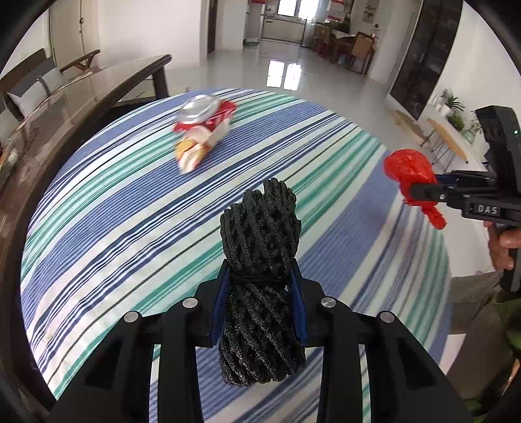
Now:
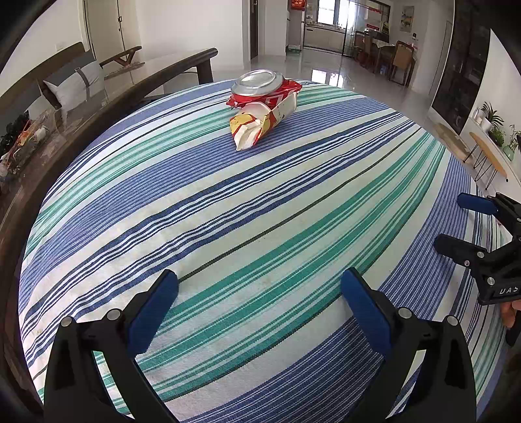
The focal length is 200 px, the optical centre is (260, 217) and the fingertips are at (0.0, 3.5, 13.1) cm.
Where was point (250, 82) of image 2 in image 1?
[191, 110]
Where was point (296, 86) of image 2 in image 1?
[231, 106]
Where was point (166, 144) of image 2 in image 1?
[129, 169]
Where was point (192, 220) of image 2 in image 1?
[154, 233]
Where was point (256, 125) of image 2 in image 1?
[196, 150]
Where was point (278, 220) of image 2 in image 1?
[212, 228]
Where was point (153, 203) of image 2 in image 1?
[124, 223]
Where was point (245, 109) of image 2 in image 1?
[188, 133]
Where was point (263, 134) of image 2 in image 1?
[200, 159]
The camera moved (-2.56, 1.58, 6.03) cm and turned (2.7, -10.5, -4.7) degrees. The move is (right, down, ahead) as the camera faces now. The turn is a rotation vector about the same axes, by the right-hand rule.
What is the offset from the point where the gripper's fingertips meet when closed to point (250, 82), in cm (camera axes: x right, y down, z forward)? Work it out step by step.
Same point in image 1: (191, 110)
Lens distortion: too large to triangulate
Depth ~ 19.7 cm
Right of the camera ~ -1.2 cm
Down from the camera ~ -16.0 cm
Offset = (right, down, depth) - fingertips = (-1.2, -16.0, 19.7) - (0.0, 3.5, 13.1) = (-1.2, -19.5, 6.6) cm
If I closed now, would that point be between the fingertips? no
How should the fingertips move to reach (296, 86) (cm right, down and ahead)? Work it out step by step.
Same point in image 1: (231, 106)
Lens distortion: too large to triangulate
Depth ~ 22.0 cm
Right of the camera ~ 4.8 cm
Down from the camera ~ -17.5 cm
Offset = (right, down, depth) - fingertips = (4.8, -17.5, 22.0) - (0.0, 3.5, 13.1) = (4.8, -21.0, 8.9) cm
If I closed now, would that point be between the fingertips? no
